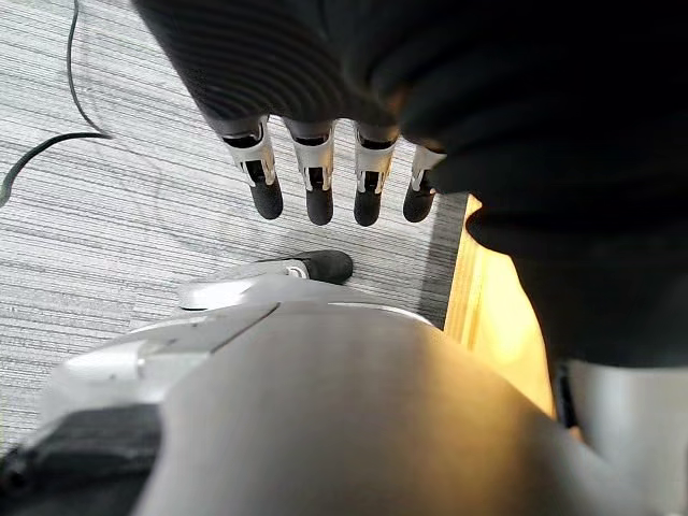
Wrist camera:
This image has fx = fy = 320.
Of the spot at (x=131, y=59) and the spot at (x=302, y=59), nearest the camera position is the spot at (x=302, y=59).
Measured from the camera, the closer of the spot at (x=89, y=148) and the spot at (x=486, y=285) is the spot at (x=486, y=285).
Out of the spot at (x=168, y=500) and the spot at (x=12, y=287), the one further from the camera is the spot at (x=12, y=287).
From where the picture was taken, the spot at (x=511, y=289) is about 0.443 meters away.
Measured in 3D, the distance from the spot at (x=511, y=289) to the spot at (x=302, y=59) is 0.439 meters.
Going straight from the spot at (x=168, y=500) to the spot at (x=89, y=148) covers 0.638 meters.
